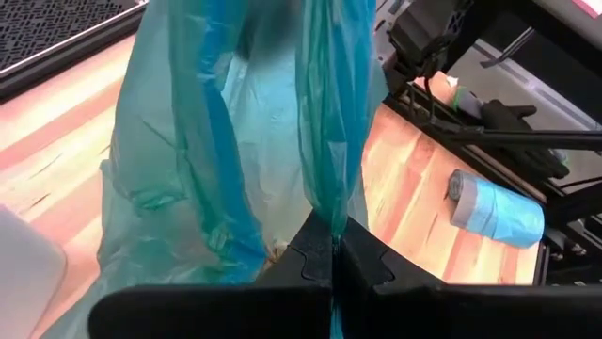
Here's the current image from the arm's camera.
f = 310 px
**Which lies at a shorter distance from the camera: the point at (23, 216) or the point at (338, 229)?**
The point at (338, 229), it seems.

**Which lies at a shorter distance from the camera: the point at (78, 117) or the point at (60, 298)?**
The point at (60, 298), it seems.

**Which lies at a shorter distance from the camera: the point at (402, 74) or the point at (27, 315)?**
The point at (27, 315), it seems.

**Camera distance of the point at (300, 280)? In mm, please. Roughly is fine.**
Its depth is about 60 mm.

